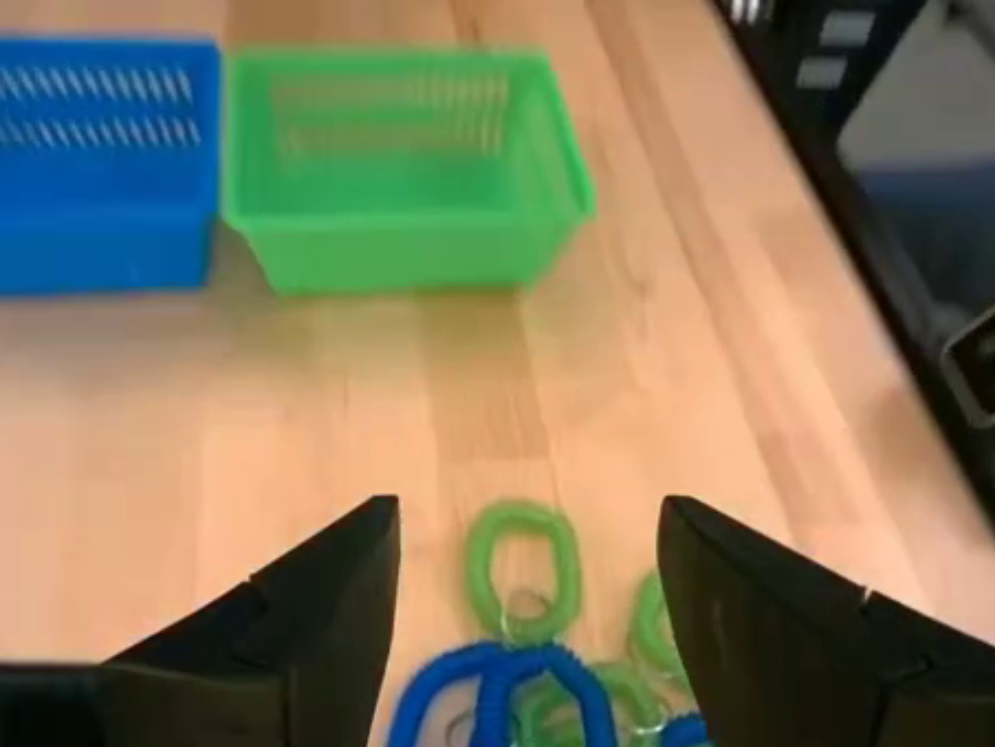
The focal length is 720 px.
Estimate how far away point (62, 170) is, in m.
0.35
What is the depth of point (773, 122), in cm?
44.6
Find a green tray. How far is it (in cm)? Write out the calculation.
Location: (406, 179)
Endpoints: (408, 53), (408, 289)
Apparent size = 289 - 53 = 236 px
Real size ~ 11.6 cm
Distance = focal length * real size / apparent size = 720 * 11.6 / 236 = 35.4 cm
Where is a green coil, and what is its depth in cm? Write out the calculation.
Location: (514, 516)
Endpoints: (522, 503), (522, 644)
Apparent size = 644 - 503 = 141 px
Real size ~ 5.5 cm
Distance = focal length * real size / apparent size = 720 * 5.5 / 141 = 28.1 cm
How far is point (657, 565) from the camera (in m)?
0.09
